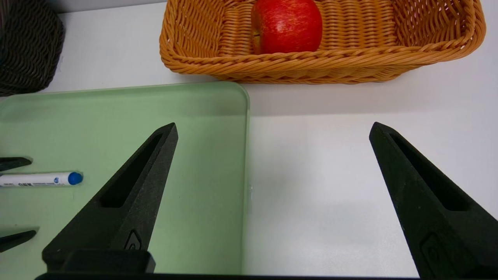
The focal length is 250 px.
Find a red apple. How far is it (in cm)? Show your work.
Location: (286, 20)
Edge pixels: (251, 27), (322, 27)
Apparent span = 322 − 251 = 71 px
Actual span ≈ 7.4 cm
Distance = focal length × actual span ÷ apparent span = 250 × 7.4 ÷ 71 = 26.1 cm
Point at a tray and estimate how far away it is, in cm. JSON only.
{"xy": [78, 130], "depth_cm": 34.4}
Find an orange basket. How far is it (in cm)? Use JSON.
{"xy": [388, 37], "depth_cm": 30.6}
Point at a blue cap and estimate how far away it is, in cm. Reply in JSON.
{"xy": [75, 178], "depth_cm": 30.8}
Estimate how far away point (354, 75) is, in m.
0.28
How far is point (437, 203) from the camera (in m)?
0.07
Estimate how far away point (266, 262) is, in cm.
25.4
